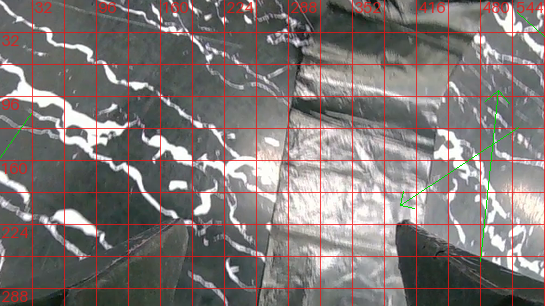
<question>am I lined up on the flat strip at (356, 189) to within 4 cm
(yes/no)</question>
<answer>No.</answer>
